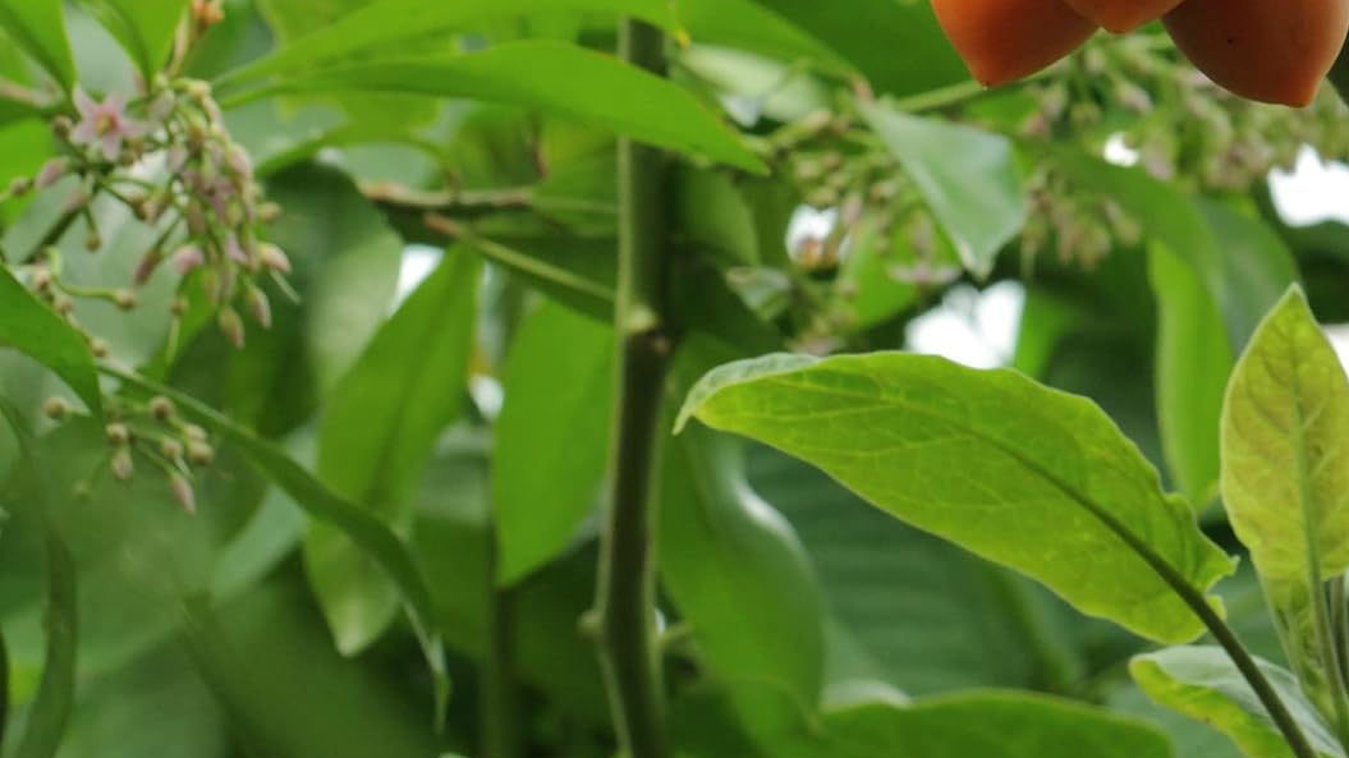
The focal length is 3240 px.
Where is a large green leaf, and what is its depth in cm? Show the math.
Position in the image: (985, 473)
Edge pixels: (724, 366), (1223, 573)
Span in the image = sqrt((1223 - 724)^2 + (573 - 366)^2) = 540 px
Real span: about 10.4 cm
Depth = focal length * real span / span in the image = 3240 * 10.4 / 540 = 62.4 cm
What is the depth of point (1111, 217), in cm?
87.1
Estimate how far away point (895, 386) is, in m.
0.604
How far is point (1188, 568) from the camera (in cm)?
64.3
